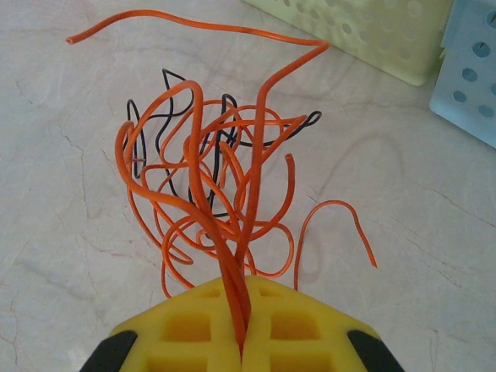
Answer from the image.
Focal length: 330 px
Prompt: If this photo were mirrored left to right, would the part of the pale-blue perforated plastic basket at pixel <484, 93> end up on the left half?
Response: yes

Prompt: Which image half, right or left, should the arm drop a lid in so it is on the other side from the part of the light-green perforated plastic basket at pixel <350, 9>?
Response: left

